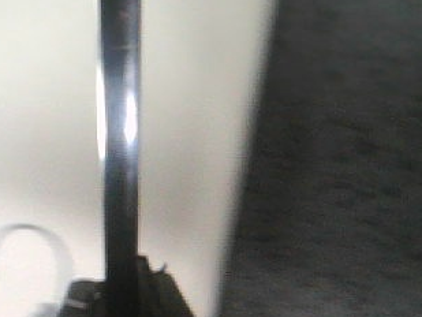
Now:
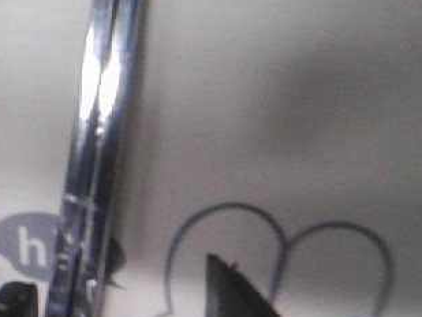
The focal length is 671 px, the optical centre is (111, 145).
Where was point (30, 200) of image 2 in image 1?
out of view
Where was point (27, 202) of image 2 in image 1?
out of view
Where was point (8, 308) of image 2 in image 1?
on the gripper
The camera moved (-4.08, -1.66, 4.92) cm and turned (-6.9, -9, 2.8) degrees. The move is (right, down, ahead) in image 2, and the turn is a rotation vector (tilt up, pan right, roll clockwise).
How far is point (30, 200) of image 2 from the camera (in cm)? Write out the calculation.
In image 1: out of view, so can't triangulate
Depth by eye: about 15.5 cm
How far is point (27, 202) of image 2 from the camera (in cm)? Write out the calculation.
In image 1: out of view, so can't triangulate
Depth by eye: about 15.6 cm
